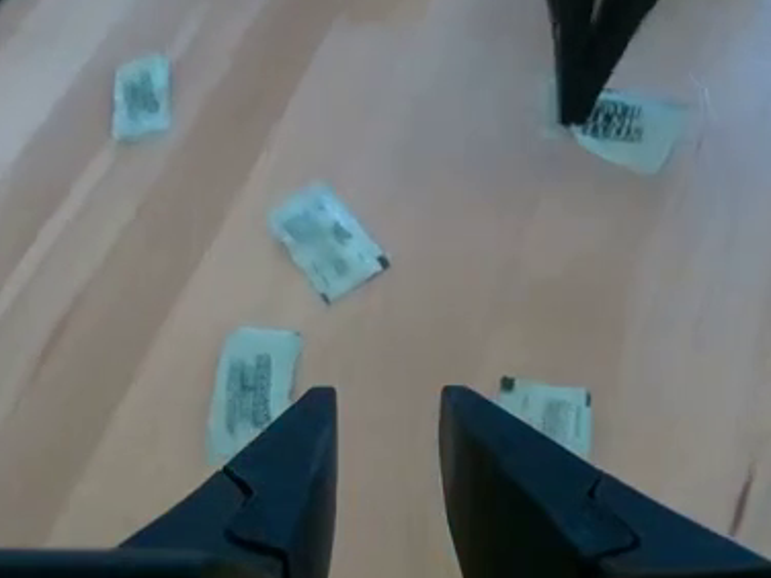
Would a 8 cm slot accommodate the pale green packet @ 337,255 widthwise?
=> Yep
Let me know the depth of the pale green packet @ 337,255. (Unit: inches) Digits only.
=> 12.2
